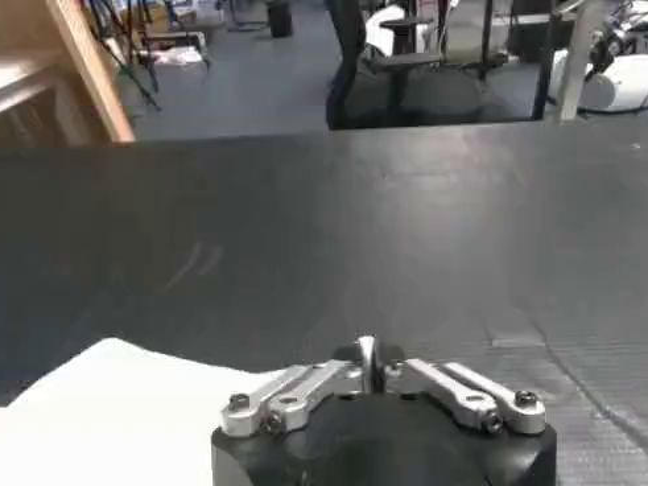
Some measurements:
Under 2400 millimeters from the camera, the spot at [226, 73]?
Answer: no
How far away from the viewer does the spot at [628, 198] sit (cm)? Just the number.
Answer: 31.2
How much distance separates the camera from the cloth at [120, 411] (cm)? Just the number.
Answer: 21.2
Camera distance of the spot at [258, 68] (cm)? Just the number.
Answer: 393.0
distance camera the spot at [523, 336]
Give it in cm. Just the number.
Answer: 22.4
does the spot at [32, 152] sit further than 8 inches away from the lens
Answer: yes
